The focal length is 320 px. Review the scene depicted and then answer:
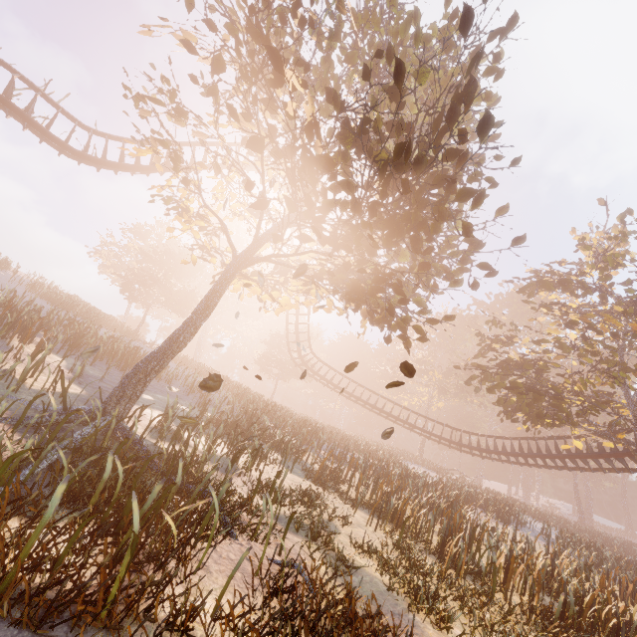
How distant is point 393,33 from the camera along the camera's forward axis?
28.1 feet

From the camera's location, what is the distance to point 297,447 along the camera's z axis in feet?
53.6

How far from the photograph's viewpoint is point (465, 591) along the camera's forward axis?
291 inches

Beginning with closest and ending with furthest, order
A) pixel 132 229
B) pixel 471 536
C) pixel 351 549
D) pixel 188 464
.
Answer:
pixel 188 464 < pixel 351 549 < pixel 471 536 < pixel 132 229

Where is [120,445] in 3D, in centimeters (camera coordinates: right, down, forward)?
(-338, 217, 544)

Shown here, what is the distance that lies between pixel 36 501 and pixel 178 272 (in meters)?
36.5

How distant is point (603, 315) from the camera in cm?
1502

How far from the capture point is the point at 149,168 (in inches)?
750

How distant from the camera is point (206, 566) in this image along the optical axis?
4508 millimetres

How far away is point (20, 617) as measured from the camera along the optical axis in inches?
104

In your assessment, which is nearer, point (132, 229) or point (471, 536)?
point (471, 536)

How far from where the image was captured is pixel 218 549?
5055mm

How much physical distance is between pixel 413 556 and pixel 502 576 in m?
3.61

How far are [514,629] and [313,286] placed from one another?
10.5 metres

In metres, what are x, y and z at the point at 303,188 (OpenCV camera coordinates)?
(-0.32, -2.67, 6.54)

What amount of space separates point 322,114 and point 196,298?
32545 millimetres

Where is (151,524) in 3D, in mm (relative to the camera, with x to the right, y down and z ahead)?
(-2433, 3000, 4648)

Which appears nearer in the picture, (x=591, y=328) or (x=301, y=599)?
(x=301, y=599)

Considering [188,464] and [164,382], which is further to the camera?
[164,382]

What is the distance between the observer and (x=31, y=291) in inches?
1066

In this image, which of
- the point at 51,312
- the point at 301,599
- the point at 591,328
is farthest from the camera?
the point at 51,312

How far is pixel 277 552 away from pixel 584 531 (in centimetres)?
5229

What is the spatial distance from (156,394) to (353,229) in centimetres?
1151
